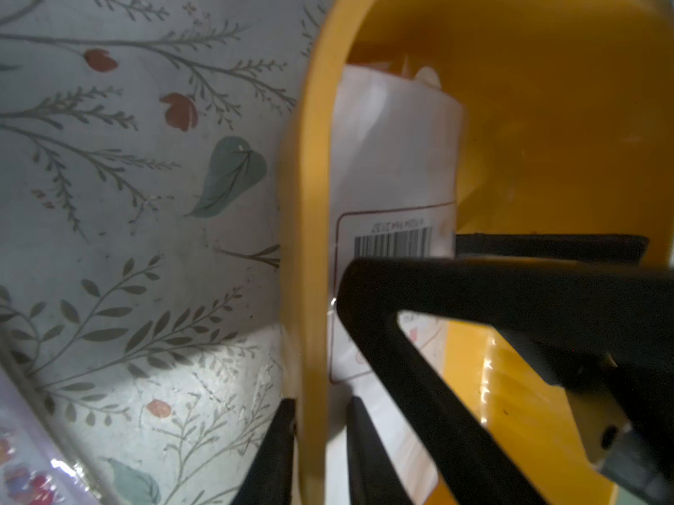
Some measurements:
* **point (28, 238) z-depth:** 8 centimeters.
* **point (75, 56) z-depth:** 8 centimeters.
* **point (64, 203) z-depth:** 8 centimeters.
* **point (22, 103) z-depth:** 8 centimeters.
* **point (276, 142) z-depth:** 11 centimeters.
* **point (255, 483) z-depth:** 6 centimeters.
* **point (201, 193) depth from viewpoint:** 10 centimeters.
* **distance point (255, 483) to point (28, 238):** 10 centimeters.
